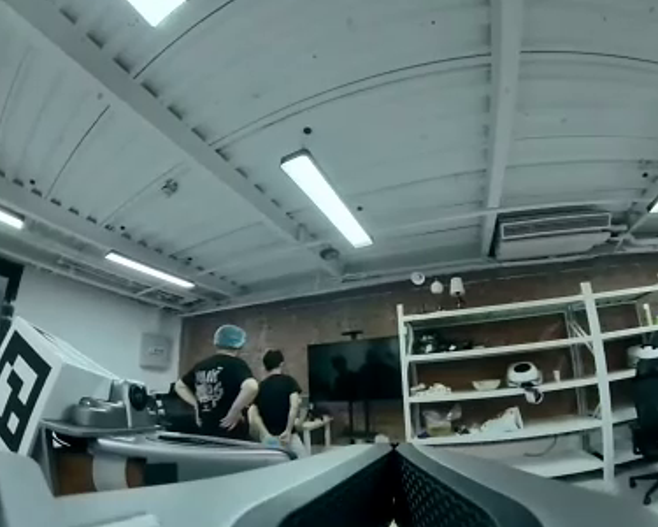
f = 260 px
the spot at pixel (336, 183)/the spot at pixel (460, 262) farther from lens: The spot at pixel (460, 262).
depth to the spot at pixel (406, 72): 1.4 meters.
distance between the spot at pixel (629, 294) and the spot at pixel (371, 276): 3.2 meters.
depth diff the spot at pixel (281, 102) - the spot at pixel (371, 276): -2.0 meters.
